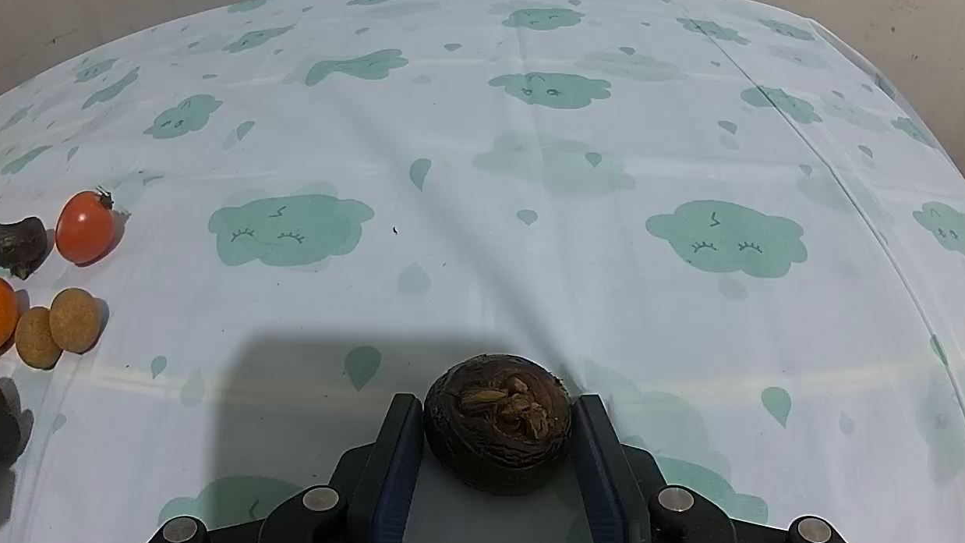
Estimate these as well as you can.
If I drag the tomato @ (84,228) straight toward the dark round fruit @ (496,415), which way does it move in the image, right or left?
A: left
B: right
B: right
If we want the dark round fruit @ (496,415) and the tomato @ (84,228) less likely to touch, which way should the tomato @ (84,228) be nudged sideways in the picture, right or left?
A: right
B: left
B: left
